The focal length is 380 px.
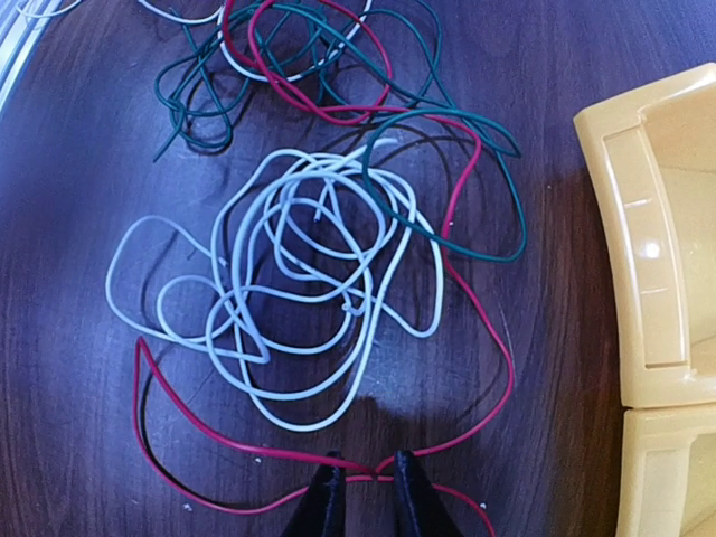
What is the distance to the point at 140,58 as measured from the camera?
0.476 feet

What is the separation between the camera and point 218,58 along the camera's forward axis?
148 millimetres

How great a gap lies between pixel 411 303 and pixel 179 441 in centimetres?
10.4

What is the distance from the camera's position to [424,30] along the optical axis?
162 mm

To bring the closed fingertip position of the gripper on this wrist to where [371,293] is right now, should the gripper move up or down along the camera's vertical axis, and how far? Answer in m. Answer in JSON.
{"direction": "up", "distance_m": 0.044}

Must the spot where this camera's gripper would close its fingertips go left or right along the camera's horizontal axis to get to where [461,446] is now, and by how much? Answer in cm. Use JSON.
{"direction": "right", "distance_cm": 3.6}

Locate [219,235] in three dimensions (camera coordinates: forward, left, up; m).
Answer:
(0.137, 0.054, 0.012)

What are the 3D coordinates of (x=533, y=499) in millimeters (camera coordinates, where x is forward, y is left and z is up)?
(131, -73, -101)

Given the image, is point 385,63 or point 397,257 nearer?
point 397,257

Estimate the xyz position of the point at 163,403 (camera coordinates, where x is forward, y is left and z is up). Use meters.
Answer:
(0.124, 0.076, -0.052)

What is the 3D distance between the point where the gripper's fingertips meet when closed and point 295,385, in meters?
0.048

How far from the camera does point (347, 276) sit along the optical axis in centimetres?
13.9

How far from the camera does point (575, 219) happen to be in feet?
0.501

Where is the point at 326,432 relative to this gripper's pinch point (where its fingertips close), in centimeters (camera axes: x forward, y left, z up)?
(3.7, 1.5, -0.6)

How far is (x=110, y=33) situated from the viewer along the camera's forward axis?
0.480 ft

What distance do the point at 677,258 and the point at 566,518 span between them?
123 mm

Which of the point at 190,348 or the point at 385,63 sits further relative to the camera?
the point at 385,63

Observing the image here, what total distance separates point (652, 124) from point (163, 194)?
7.93 inches

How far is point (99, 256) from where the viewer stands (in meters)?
0.130

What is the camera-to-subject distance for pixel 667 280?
0.107 m

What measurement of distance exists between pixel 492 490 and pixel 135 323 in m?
0.156

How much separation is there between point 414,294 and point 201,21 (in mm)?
164

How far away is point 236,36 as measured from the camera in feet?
0.494

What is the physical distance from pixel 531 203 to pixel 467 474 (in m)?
0.116
